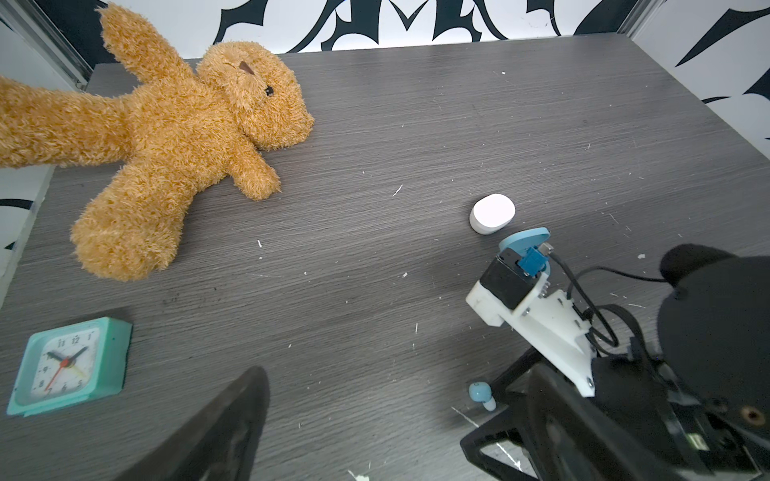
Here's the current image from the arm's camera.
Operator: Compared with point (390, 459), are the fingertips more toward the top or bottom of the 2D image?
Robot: The fingertips are nearer the top of the 2D image than point (390, 459).
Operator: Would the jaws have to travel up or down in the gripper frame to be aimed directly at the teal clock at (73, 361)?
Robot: In the gripper's frame, the vertical direction toward the teal clock at (73, 361) is down.
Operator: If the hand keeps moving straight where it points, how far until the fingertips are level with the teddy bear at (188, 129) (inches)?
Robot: In the gripper's forward direction, the gap from the tips to the teddy bear at (188, 129) measures 10 in.
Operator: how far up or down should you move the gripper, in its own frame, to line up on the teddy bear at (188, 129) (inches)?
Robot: The gripper's vertical error to the teddy bear at (188, 129), expressed in its own frame, is 2 in up.
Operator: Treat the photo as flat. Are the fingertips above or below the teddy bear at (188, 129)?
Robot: In the photo, the fingertips are below the teddy bear at (188, 129).
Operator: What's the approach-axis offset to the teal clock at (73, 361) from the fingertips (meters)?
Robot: The fingertips would draw level with the teal clock at (73, 361) after a forward move of 0.10 m.
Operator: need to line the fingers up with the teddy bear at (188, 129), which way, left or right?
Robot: Compared with the jaws, the teddy bear at (188, 129) is off to the left.
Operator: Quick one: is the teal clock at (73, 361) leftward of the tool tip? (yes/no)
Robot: Yes
